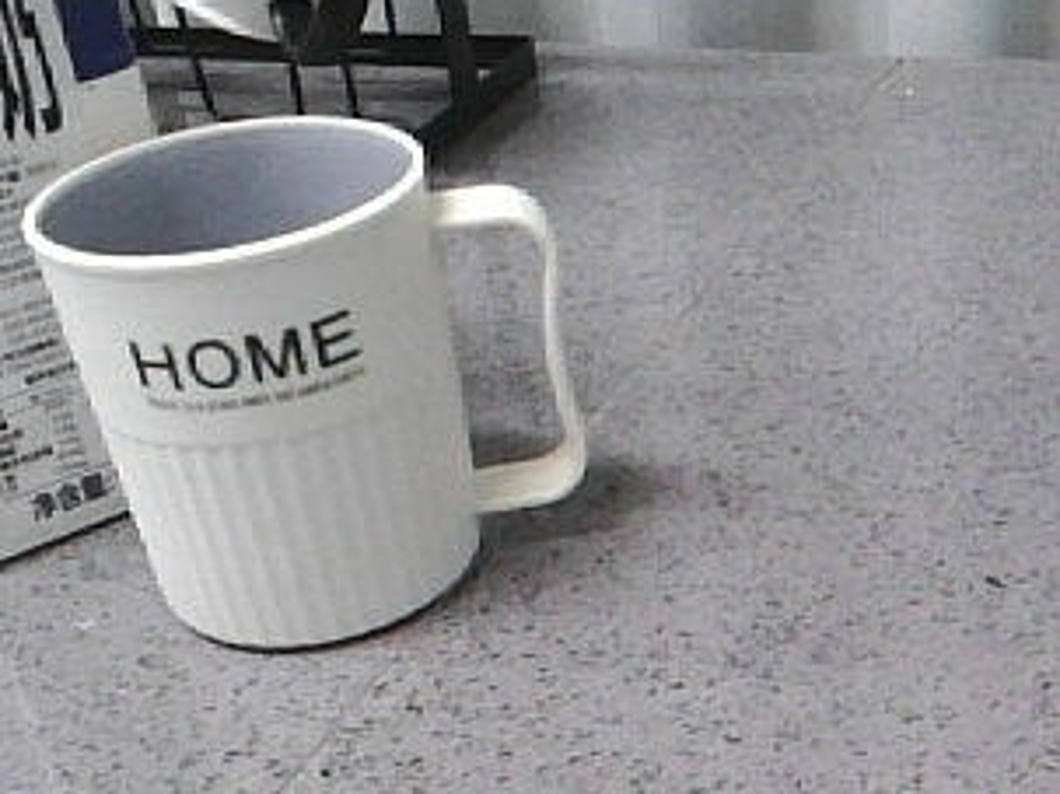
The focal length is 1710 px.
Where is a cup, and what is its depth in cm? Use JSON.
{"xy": [243, 271], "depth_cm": 32.0}
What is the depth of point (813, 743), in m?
0.335
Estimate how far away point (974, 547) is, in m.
0.388
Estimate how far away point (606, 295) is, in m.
0.519
